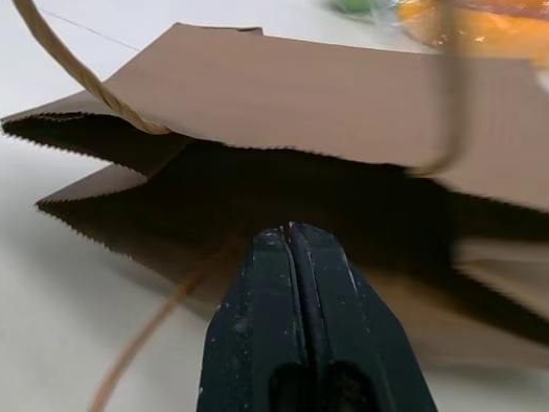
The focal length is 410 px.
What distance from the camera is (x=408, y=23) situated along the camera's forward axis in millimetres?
393

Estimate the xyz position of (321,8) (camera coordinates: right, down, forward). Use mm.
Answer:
(53, -227, 473)

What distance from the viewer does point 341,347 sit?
6.0 cm

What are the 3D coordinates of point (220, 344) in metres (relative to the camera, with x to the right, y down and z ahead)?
(-0.008, 0.021, 0.063)

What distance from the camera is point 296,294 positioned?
0.069m

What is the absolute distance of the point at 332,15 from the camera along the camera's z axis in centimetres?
46.2

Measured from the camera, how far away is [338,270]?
0.242ft

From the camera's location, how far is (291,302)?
0.067 metres

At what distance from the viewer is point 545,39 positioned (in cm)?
34.2

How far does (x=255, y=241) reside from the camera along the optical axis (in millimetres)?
84

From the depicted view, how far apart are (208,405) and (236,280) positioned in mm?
23

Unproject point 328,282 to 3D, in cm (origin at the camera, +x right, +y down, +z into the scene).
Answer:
(0.9, 1.3, 7.0)

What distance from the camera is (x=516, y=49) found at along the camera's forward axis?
0.348 metres

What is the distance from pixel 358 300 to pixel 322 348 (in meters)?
0.012
